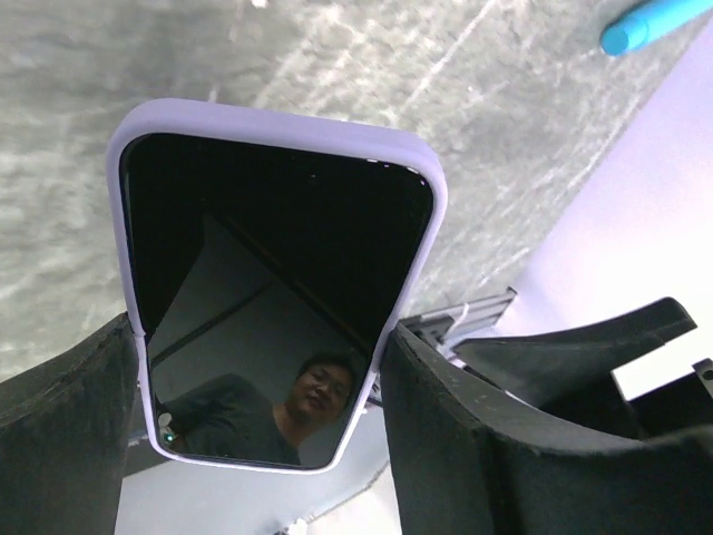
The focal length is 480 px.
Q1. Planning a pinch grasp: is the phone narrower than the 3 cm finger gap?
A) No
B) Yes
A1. A

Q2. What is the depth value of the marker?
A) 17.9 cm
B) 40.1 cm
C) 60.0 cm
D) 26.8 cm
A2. B

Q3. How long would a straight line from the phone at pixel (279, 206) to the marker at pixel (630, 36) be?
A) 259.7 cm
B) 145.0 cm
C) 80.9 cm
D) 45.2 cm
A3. D

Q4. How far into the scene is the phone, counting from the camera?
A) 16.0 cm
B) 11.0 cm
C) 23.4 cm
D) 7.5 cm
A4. B

